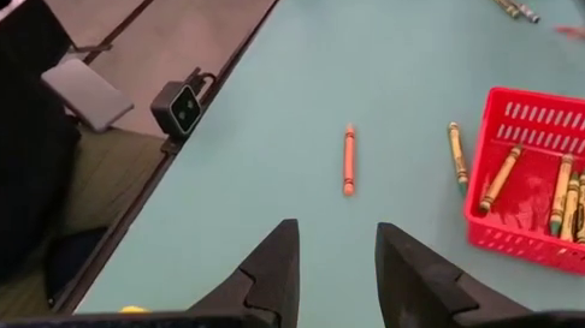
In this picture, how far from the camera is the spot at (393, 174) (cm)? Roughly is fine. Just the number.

38

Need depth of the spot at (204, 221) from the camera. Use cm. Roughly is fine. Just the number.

37

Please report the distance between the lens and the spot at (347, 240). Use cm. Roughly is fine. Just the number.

34

